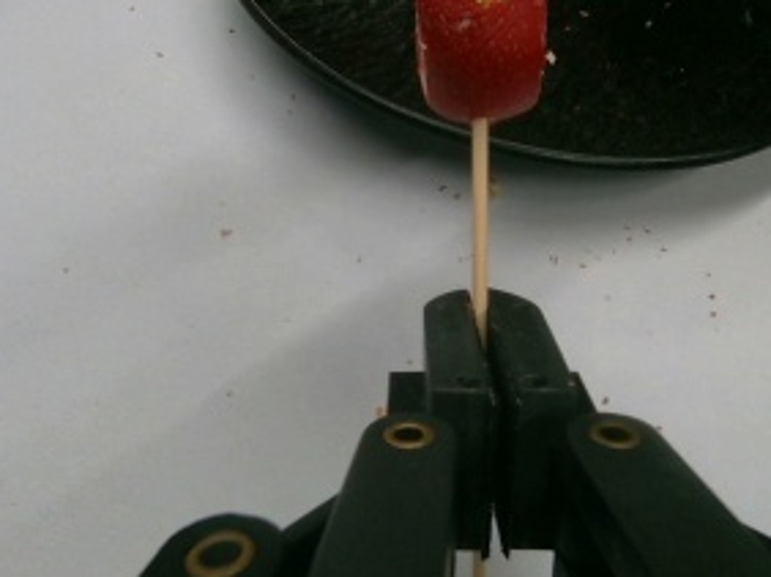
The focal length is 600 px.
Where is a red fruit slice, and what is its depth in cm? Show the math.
Pixel: (482, 15)
Edges: (419, 50), (545, 50)
Size in the image = 545 - 419 = 126 px
True size ≈ 1.8 cm
Distance from the camera = focal length · true size / size in the image = 600 · 1.8 / 126 = 8.6 cm
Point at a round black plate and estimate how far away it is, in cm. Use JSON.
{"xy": [704, 66], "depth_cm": 18.0}
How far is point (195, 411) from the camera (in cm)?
12.6
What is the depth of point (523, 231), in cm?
15.8
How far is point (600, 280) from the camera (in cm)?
15.2
